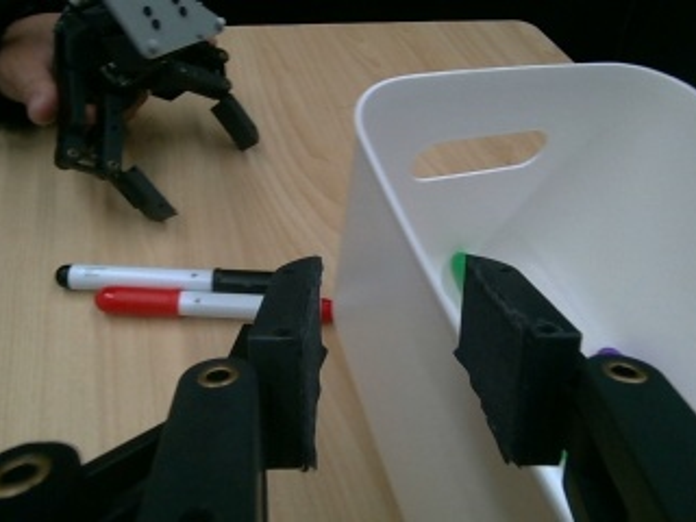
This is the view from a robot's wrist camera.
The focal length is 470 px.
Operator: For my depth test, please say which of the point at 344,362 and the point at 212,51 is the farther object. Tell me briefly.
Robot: Looks like the point at 212,51.
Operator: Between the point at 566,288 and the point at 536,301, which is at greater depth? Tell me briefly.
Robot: The more distant is the point at 566,288.
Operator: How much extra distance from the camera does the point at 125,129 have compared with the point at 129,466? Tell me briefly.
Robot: The point at 125,129 is farther by 0.312 metres.
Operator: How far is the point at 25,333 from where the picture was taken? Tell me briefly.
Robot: 0.261 metres.
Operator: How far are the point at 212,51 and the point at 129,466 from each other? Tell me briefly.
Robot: ~0.343 metres
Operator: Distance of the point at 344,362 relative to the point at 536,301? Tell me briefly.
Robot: Estimated: 0.207 metres.
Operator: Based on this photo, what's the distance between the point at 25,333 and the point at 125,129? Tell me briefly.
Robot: roughly 0.183 metres
